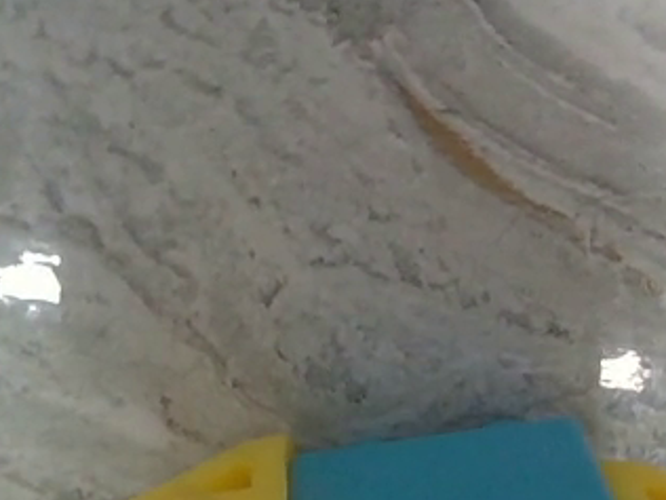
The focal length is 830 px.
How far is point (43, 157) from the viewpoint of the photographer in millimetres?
83

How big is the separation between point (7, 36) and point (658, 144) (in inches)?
2.56

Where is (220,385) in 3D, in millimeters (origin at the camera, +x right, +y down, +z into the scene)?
(-12, 14, 93)

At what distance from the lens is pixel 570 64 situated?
8.1 centimetres

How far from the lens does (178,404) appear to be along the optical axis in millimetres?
94

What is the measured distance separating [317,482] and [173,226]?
2.9 cm

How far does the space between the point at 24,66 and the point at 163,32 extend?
0.043 feet

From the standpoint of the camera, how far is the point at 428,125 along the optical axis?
0.08 metres

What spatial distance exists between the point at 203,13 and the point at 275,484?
4.5cm

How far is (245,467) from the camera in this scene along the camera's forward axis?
8.6 centimetres

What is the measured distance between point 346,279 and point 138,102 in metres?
0.03

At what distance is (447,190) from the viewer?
8.6 cm

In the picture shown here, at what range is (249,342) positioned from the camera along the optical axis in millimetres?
91

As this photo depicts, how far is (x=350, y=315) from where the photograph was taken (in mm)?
91

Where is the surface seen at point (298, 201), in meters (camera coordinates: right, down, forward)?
(-0.003, -0.005, 0.085)

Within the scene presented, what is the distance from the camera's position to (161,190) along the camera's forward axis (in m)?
0.08

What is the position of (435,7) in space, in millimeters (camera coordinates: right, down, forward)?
(10, -23, 78)

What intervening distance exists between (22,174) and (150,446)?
3.3 centimetres
